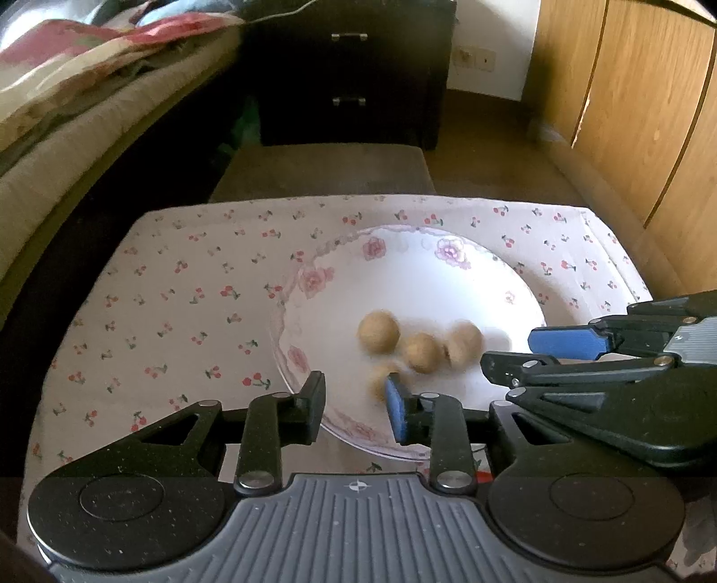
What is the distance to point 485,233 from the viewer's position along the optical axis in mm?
314

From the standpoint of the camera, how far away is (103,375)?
0.20 metres

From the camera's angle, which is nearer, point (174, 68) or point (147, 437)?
point (147, 437)

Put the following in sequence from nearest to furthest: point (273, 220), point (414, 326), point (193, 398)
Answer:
point (193, 398), point (414, 326), point (273, 220)

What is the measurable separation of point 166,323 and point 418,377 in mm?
198

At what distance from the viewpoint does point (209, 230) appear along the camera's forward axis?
315 millimetres

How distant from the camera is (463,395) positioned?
0.20 m

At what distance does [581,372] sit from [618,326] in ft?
0.19

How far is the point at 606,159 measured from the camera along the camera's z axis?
69.8 cm

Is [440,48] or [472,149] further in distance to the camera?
[472,149]

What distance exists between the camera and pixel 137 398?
19.6cm

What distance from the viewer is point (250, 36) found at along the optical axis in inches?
25.28

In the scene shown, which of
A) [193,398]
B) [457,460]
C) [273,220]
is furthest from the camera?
[273,220]

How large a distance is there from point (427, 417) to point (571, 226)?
1.111 ft

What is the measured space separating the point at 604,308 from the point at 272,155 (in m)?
0.45

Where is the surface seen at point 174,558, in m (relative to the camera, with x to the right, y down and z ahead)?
(-0.029, 0.040, 0.035)

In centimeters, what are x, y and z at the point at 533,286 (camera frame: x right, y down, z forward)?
(15.8, -1.5, 27.2)

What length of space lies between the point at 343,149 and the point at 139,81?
12.70 inches

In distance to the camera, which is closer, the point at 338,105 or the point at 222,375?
the point at 222,375

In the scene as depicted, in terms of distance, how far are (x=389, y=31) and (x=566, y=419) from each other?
0.93 metres

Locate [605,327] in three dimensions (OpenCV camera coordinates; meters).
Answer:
(0.127, 0.013, 0.138)

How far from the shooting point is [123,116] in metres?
0.29

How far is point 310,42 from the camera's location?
0.67 meters
